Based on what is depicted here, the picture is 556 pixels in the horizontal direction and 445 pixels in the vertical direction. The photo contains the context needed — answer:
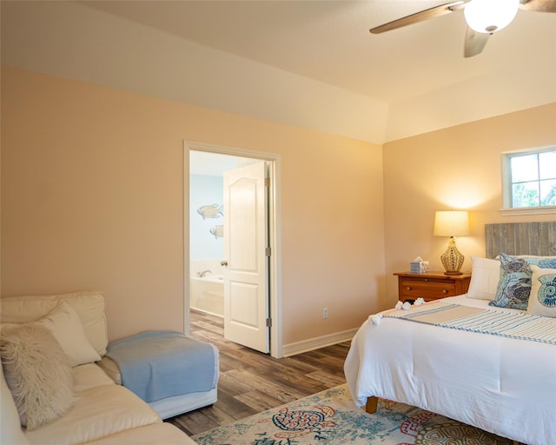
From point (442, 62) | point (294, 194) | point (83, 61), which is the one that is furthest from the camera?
point (294, 194)

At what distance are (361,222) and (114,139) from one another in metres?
3.05

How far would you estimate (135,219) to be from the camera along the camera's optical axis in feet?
10.7

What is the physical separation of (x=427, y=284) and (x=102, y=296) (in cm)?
314

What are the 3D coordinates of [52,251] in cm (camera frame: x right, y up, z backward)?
(-160, -21, -289)

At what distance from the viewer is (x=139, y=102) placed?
3309 mm

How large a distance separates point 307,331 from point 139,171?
2.44m

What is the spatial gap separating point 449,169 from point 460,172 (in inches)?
5.2

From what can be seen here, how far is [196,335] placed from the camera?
17.3 feet

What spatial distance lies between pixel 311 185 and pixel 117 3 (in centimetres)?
256

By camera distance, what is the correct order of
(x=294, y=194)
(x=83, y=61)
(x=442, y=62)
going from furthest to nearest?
(x=294, y=194), (x=442, y=62), (x=83, y=61)

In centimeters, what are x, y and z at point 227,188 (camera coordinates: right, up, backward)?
(-63, 42, -502)

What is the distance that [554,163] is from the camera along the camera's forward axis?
3.91 metres

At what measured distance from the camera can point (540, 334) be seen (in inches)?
87.3

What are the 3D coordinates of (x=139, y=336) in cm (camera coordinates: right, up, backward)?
(-107, -89, -315)

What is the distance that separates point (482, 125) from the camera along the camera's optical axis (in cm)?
431

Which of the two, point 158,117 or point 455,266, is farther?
point 455,266

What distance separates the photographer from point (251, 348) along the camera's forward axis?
4.50 metres

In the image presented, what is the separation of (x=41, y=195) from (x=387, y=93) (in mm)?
3520

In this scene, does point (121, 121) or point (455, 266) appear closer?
point (121, 121)

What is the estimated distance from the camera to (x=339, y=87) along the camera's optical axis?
428 cm

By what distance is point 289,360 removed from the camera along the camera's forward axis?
13.4 ft

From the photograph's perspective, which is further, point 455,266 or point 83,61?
point 455,266
